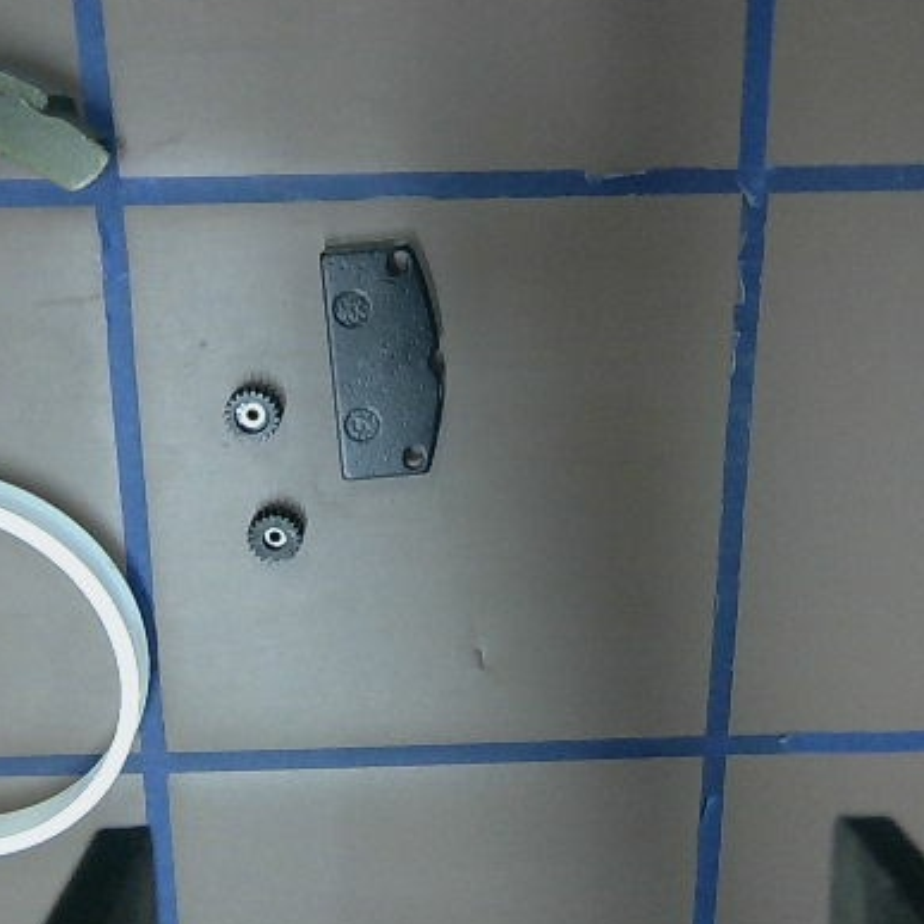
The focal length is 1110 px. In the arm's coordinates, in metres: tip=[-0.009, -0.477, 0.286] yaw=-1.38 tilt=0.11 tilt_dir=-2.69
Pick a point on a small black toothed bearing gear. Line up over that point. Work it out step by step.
Small black toothed bearing gear: at (275, 536)
Spot straight below the gripper: (414, 438)
Offset right in the picture ≈ -0.056 m
Offset up in the picture ≈ -0.039 m
Picture right, in the arm's axes = (cos(yaw), sin(yaw)) = (cos(-1.38), sin(-1.38)) = (0.190, -0.982)
Picture up, in the arm's axes = (-sin(yaw), cos(yaw)) = (0.982, 0.190)
Move = offset right · picture right + offset up · picture up = -0.056 · (0.190, -0.982) + (-0.039) · (0.982, 0.190) = (-0.049, 0.048) m
Goal = tip + move = (-0.009, -0.477) + (-0.049, 0.048) = (-0.058, -0.429) m
Length of the move = √((-0.049)² + 0.048²) = 0.069 m
Lined up to begin with (within 0.02 m)? 0.069 ≥ 0.02, so no
